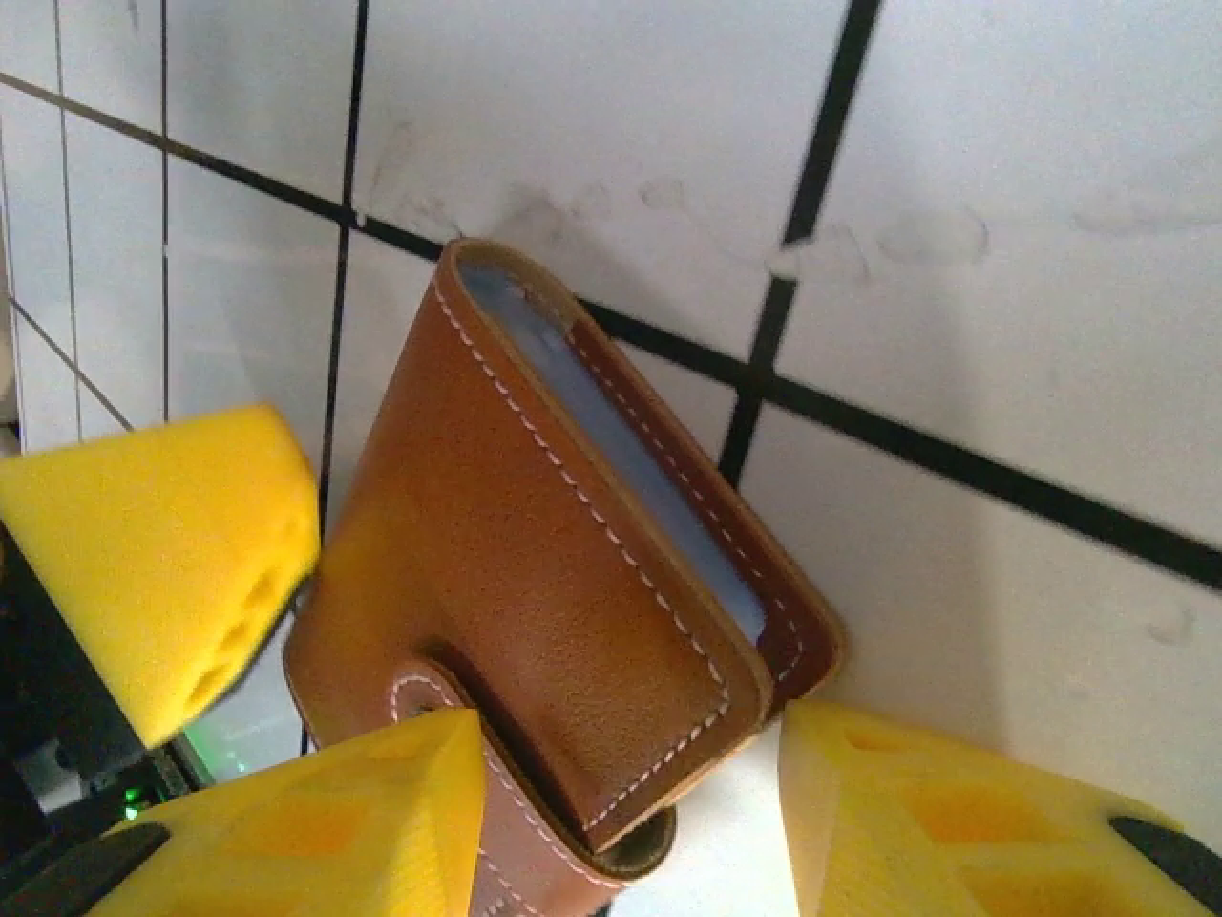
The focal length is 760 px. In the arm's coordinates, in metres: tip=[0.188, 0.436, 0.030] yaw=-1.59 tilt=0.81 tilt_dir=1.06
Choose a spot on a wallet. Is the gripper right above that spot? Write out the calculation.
Wallet: pixel (545, 564)
Going straight down, the gripper lands at: (627, 745)
Gap right in the picture ≈ -0.008 m
Gap up in the picture ≈ 0.023 m
Picture right, in the arm's axes = (cos(yaw), sin(yaw)) = (cos(-1.59), sin(-1.59)) = (-0.019, -1.000)
Picture up, in the arm's axes = (-sin(yaw), cos(yaw)) = (1.000, -0.019)
Move = gap right · picture right + gap up · picture up = -0.008 · (-0.019, -1.000) + 0.023 · (1.000, -0.019) = (0.023, 0.008) m
Goal = tip + move = (0.188, 0.436) + (0.023, 0.008) = (0.211, 0.444) m
Length of the move = √(0.023² + 0.008²) = 0.024 m
Lined up (within 0.02 m)? 0.024 ≥ 0.02, so no
